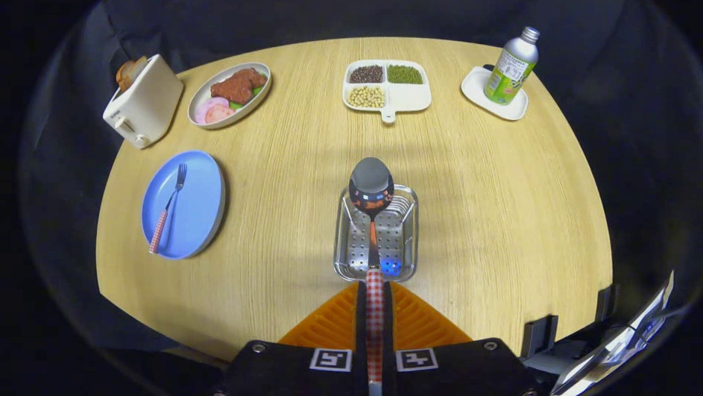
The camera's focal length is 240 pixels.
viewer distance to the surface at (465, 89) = 15 inches.
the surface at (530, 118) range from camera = 14 inches.
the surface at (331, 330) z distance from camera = 4 inches.
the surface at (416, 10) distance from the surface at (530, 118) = 17 inches.
